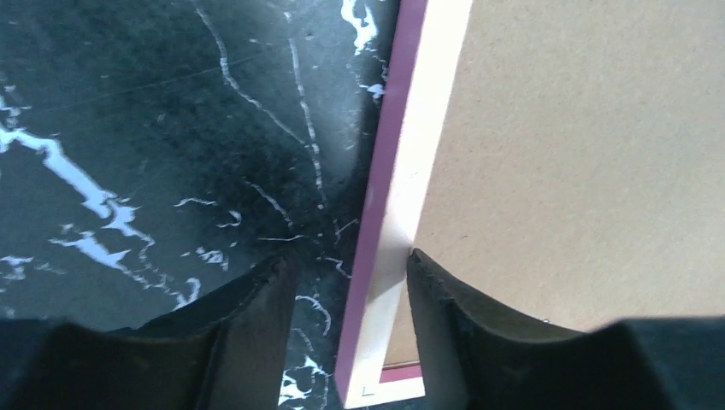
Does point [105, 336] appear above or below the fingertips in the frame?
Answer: Point [105, 336] appears below the fingertips in the frame.
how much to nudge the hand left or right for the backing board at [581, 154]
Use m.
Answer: My estimate is 0.110 meters to the right.
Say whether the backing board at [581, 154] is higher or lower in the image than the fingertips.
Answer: In the image, the backing board at [581, 154] appears higher than the fingertips.
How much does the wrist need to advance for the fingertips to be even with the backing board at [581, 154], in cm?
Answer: Close to 4.9 centimeters.
